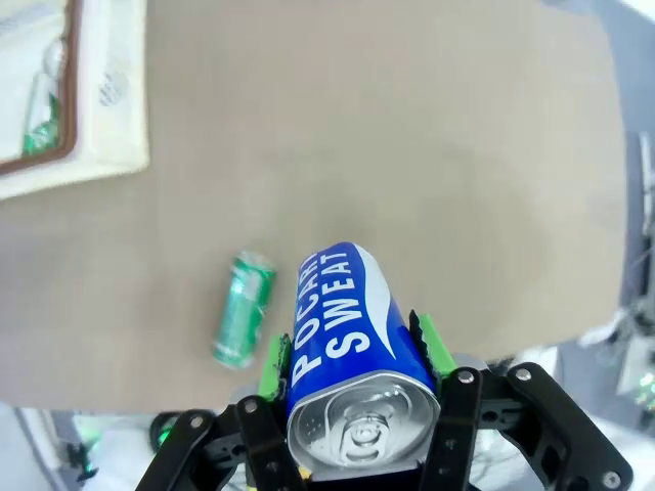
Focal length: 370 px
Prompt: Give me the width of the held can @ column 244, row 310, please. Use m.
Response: Approximately 0.049 meters.

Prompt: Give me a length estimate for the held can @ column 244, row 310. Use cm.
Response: close to 14.2 centimeters

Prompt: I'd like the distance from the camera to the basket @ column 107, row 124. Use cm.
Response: The basket @ column 107, row 124 sits about 29.3 centimeters away.

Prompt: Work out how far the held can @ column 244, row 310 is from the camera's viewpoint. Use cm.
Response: About 42.0 centimeters.

